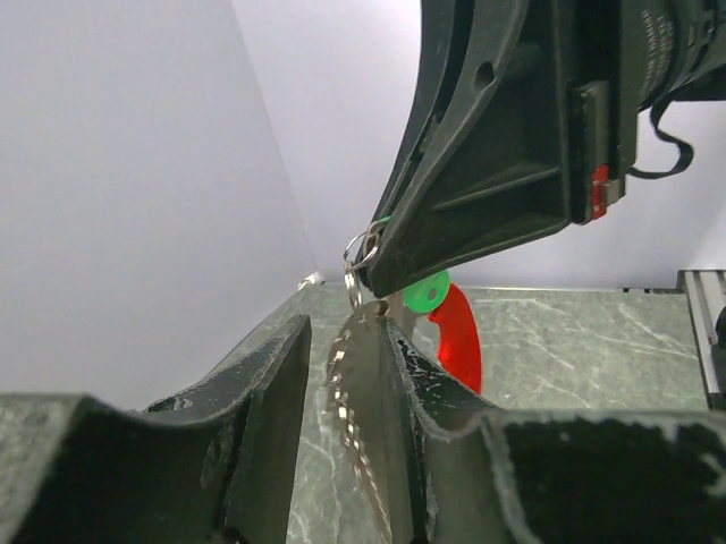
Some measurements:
Prompt: How much distance separates the camera from the surface at (40, 86)?
A. 0.554 m B. 0.972 m
Response: A

Prompt: How far are the surface at (201, 366) and the surface at (576, 82) from each other?
A. 0.371 m B. 0.769 m C. 1.594 m D. 3.304 m
Response: B

Prompt: Q: distance between the surface at (574, 18) and the surface at (40, 86)?
A. 6.186 m B. 2.916 m C. 0.648 m D. 1.374 m
Response: C

Prompt: Depth to the surface at (572, 316), please.
A. 3.864 m B. 0.678 m C. 1.211 m D. 2.163 m
Response: B

Prompt: Nearer to camera: the surface at (425, 56), or the surface at (574, 18)?
A. the surface at (574, 18) B. the surface at (425, 56)
Response: A

Prompt: How much distance separates the camera from the surface at (343, 58)?
A. 0.768 m B. 1.548 m
Response: A

Prompt: depth from camera for the surface at (576, 82)
A. 0.149 m B. 0.231 m C. 0.096 m
Response: A

